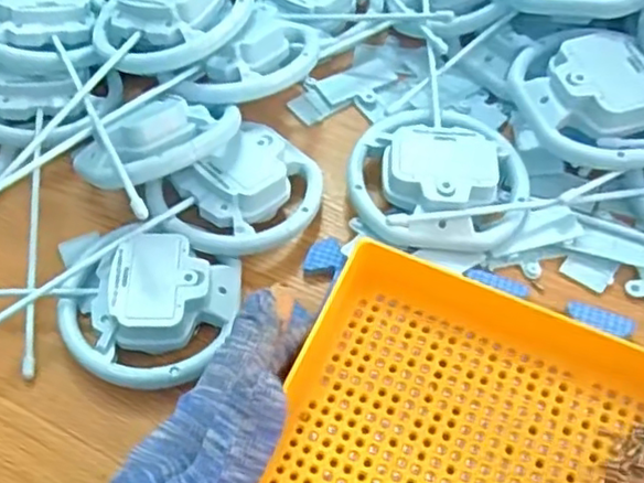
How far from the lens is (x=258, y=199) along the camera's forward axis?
15.85 inches

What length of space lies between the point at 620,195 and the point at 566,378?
0.136 metres

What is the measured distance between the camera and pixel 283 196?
0.415 m

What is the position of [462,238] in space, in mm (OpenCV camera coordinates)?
(79, -1, 408)

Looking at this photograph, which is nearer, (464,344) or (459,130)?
(464,344)

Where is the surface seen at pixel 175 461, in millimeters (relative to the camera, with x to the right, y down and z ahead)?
(-55, 82, 253)

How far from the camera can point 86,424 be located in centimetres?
35.3

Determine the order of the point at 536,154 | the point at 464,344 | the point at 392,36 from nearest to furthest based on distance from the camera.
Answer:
the point at 464,344, the point at 536,154, the point at 392,36

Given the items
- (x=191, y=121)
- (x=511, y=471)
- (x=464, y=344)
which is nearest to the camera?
(x=511, y=471)

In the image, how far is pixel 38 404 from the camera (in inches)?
14.02

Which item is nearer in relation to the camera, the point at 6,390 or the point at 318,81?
the point at 6,390

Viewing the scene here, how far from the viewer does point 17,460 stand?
339 mm

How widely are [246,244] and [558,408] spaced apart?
7.16 inches

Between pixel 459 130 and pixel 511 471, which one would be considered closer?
pixel 511 471

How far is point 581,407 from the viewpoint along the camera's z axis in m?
0.348

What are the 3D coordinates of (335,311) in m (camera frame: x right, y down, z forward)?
(0.006, 0.037, 0.371)

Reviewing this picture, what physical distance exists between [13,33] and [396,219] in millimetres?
277

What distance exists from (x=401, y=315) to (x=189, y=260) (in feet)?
0.388

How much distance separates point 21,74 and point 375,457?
33.3cm

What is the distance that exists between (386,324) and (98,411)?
15.9 centimetres

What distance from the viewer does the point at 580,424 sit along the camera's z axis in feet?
1.127

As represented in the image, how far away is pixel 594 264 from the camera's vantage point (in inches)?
16.42

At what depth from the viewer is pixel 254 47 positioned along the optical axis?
0.436m
